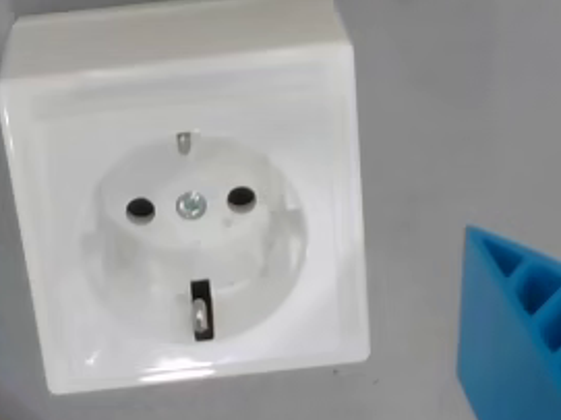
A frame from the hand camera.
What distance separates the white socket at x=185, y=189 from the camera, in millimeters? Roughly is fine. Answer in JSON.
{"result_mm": 233}
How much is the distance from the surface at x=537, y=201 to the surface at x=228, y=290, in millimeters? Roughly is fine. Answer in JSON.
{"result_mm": 79}
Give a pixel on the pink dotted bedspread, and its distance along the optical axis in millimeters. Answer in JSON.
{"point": null, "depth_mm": null}
